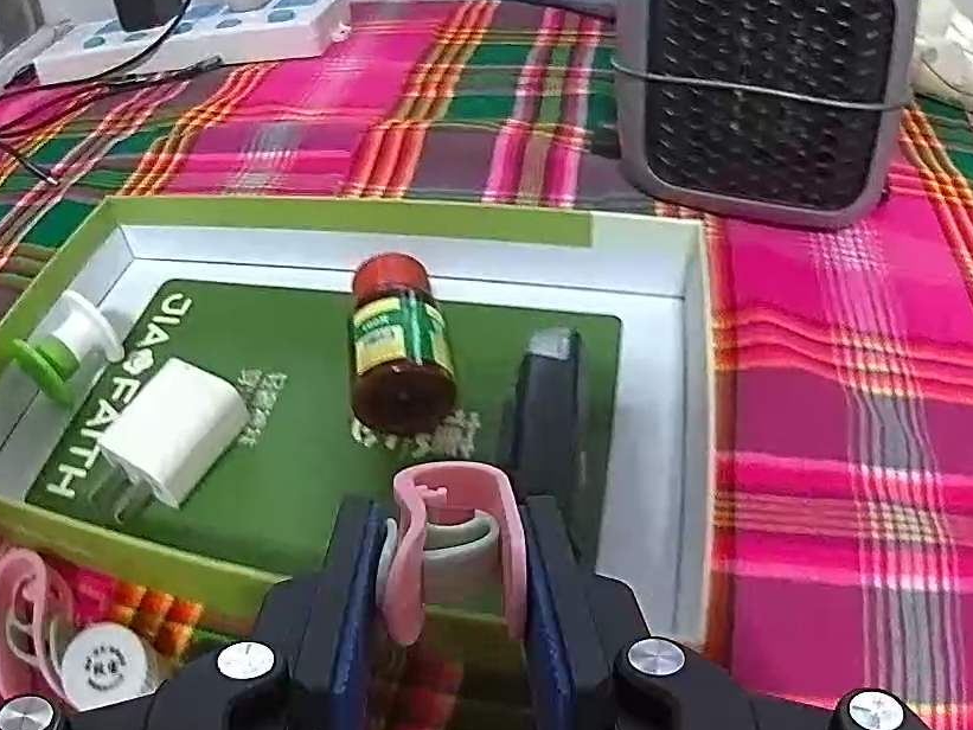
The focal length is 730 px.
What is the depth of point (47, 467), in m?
0.226
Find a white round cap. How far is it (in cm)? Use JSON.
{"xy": [101, 664], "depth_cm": 15.9}
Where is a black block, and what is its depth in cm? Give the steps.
Position in the image: (544, 414)
Edges: (503, 423), (583, 425)
Apparent size = √((583 − 503)² + (425 − 423)²) = 80 px
Physical size ≈ 2.2 cm
Depth = focal length × physical size ÷ apparent size = 730 × 2.2 ÷ 80 = 20.1 cm
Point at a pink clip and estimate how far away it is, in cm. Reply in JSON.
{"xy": [449, 531], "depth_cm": 11.5}
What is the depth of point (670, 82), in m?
0.251
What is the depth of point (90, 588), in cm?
19.4
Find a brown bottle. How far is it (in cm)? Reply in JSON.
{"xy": [399, 347], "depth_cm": 20.7}
